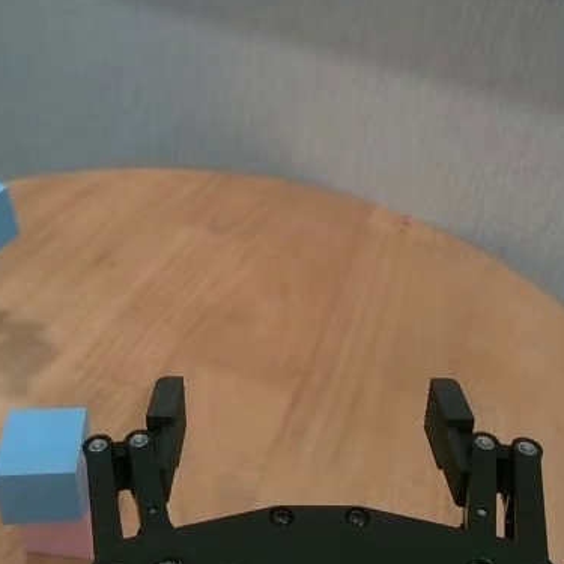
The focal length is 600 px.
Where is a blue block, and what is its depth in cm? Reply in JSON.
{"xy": [38, 471], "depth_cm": 20.8}
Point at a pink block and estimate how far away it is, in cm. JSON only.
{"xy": [51, 539], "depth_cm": 23.5}
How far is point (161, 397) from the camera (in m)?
0.16
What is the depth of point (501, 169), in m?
0.45
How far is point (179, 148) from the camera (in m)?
0.63
